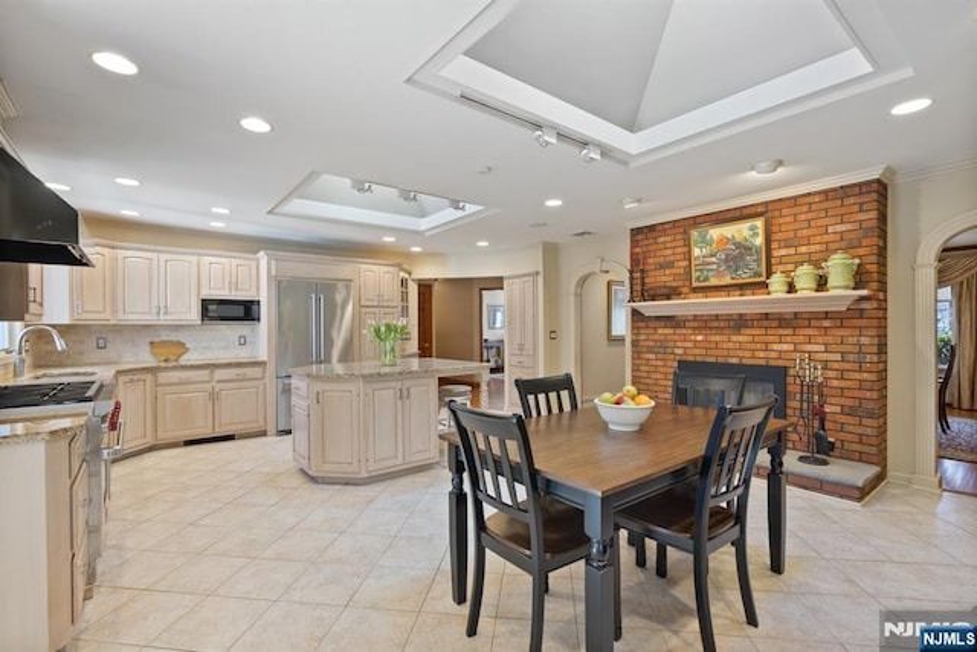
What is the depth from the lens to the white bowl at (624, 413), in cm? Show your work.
Opposite edges: (594, 402), (654, 406)
True size parallel to the image plane ~ 28.9 cm
Apparent size = sqrt((654 - 594)**2 + (406 - 402)**2) = 60 px
Focal length ~ 460 px
Distance from the camera = focal length * true size / apparent size = 460 * 28.9 / 60 = 221.6 cm
